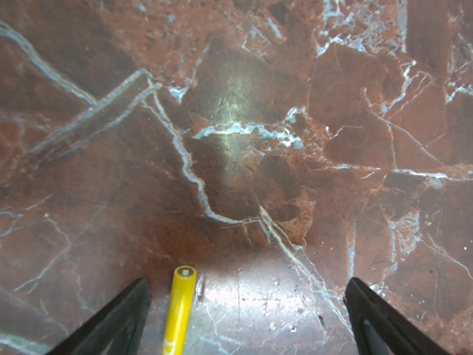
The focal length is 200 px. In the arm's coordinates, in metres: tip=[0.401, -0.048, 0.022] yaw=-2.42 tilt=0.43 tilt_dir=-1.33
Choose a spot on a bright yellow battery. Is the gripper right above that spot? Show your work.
Bright yellow battery: at (184, 274)
Where the gripper would land: (240, 276)
Gap right in the image ≈ -0.027 m
Gap up in the image ≈ 0.008 m
Image right, in the arm's axes = (cos(yaw), sin(yaw)) = (cos(-2.42), sin(-2.42)) = (-0.751, -0.661)
Image up, in the arm's axes = (-sin(yaw), cos(yaw)) = (0.661, -0.751)
Move = gap right · image right + gap up · image up = -0.027 · (-0.751, -0.661) + 0.008 · (0.661, -0.751) = (0.026, 0.012) m
Goal = tip + move = (0.401, -0.048) + (0.026, 0.012) = (0.427, -0.036) m
Length of the move = √(0.026² + 0.012²) = 0.029 m
Lined up (within 0.02 m)? 0.029 ≥ 0.02, so no
